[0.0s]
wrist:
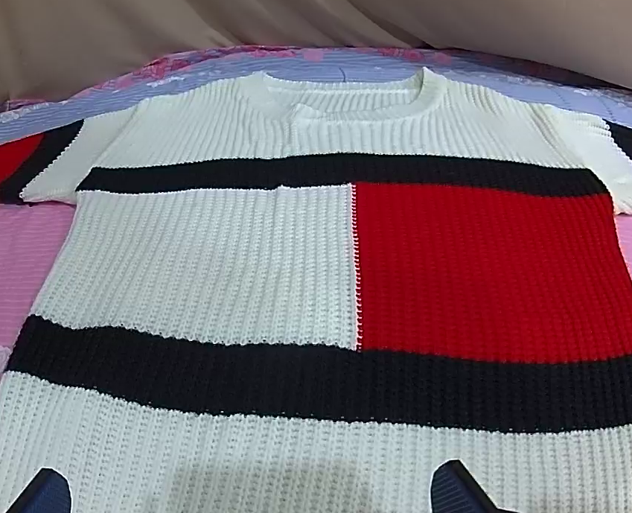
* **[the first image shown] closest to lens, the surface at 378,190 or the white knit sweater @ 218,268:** The white knit sweater @ 218,268.
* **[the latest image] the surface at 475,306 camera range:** 27.5 cm.
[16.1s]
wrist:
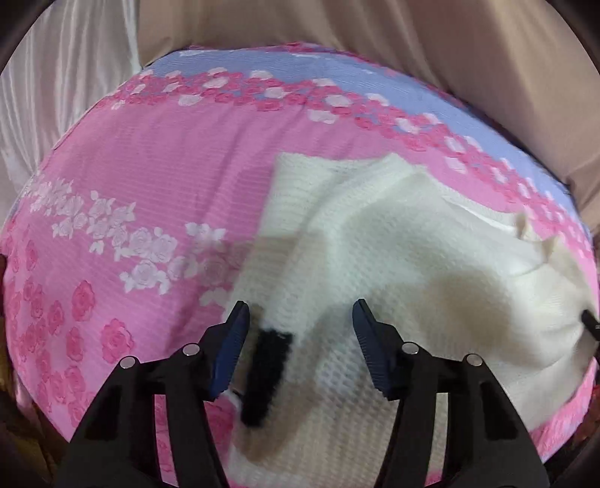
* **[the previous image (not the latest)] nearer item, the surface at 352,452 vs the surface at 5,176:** The surface at 352,452.
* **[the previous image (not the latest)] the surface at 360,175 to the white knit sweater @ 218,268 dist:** 14.6 cm.
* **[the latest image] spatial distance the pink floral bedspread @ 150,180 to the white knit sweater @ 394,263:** 22.1 cm.
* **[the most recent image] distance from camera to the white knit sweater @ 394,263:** 13.8 cm.
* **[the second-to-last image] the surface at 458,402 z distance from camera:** 22.9 cm.
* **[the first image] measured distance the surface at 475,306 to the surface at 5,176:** 48.6 cm.
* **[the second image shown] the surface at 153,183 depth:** 18.1 cm.
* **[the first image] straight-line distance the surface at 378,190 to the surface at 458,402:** 18.7 cm.
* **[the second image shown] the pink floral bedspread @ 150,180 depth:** 18.2 cm.
